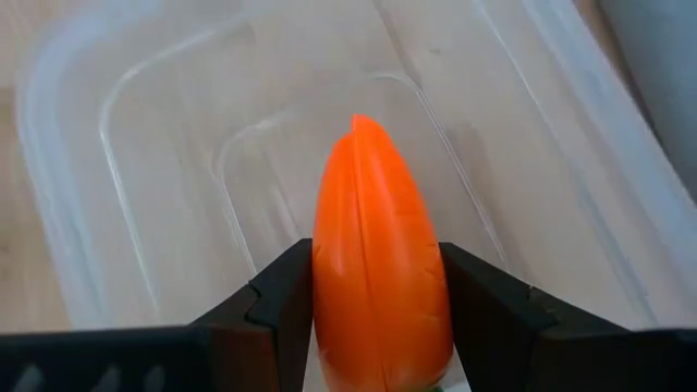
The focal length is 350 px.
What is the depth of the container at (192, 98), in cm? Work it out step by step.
Physical size ≈ 23.8 cm
Opposite edges: (27, 163), (668, 163)
Apparent size = 668 - 27 = 641 px
Distance from the camera = focal length × physical size / apparent size = 350 × 23.8 / 641 = 13.0 cm
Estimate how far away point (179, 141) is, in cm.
13.5
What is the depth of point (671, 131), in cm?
11.6
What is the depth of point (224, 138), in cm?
13.3
